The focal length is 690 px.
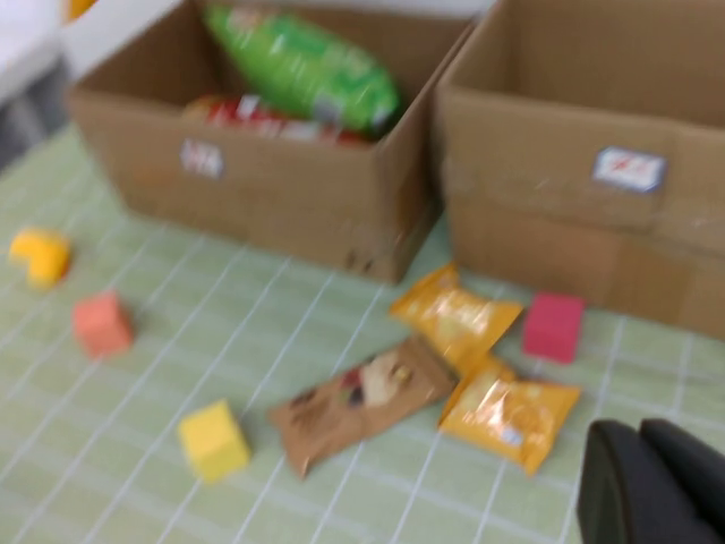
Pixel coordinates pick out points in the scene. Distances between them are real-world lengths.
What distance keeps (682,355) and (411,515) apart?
241 mm

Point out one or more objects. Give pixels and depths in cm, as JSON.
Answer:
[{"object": "yellow packets", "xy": [509, 410], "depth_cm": 47.0}]

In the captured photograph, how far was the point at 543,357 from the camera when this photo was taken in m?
0.54

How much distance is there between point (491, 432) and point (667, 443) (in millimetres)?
378

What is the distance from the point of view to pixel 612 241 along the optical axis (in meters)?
0.49

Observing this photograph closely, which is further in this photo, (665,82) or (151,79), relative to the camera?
(151,79)

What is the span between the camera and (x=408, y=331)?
1.860 ft

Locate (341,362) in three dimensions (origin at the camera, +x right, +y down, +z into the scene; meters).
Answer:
(-0.015, 0.060, 0.552)

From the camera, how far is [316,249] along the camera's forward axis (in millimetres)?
603

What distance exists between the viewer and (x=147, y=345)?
582mm

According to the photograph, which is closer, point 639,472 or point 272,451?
point 639,472

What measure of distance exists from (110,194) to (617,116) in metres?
0.51

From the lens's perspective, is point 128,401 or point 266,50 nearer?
point 128,401

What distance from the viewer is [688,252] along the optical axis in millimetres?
470

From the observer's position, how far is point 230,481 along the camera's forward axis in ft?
1.61

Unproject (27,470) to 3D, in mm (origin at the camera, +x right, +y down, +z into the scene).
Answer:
(-245, 136, 512)

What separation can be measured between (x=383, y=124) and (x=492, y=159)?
17.7 centimetres

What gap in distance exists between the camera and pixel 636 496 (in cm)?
8.9
